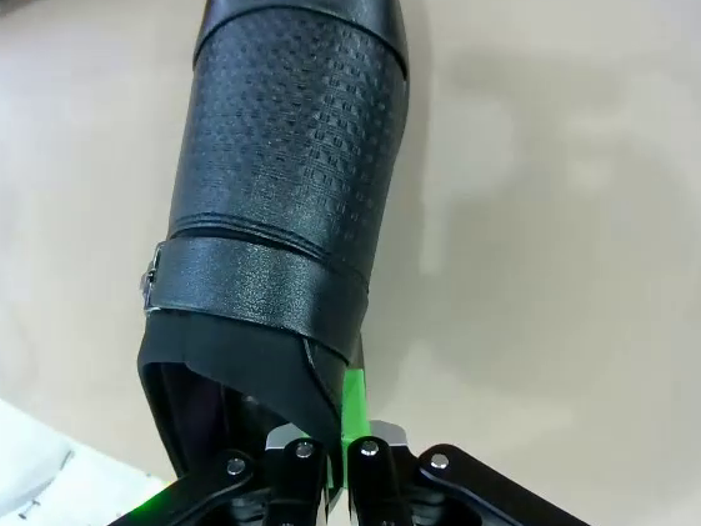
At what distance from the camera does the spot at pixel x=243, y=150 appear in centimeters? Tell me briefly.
11.2 cm from the camera.
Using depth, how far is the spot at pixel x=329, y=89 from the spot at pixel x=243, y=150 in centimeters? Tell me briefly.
Looks like 2.8 cm.
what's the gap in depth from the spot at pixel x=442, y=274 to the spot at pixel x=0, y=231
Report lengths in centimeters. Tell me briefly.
Just about 8.7 cm.
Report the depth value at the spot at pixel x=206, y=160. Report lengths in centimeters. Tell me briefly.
That's 11.5 cm.
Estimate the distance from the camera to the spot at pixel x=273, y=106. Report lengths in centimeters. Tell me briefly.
It's 11.3 cm away.
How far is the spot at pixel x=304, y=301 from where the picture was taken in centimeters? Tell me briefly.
Depth: 10.7 cm.
